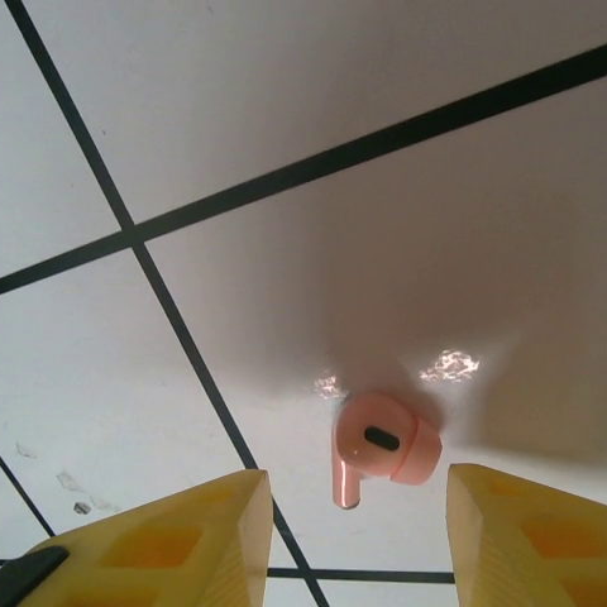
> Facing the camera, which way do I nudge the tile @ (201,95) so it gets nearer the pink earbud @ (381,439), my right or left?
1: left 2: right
1
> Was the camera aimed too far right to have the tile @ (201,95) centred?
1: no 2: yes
2
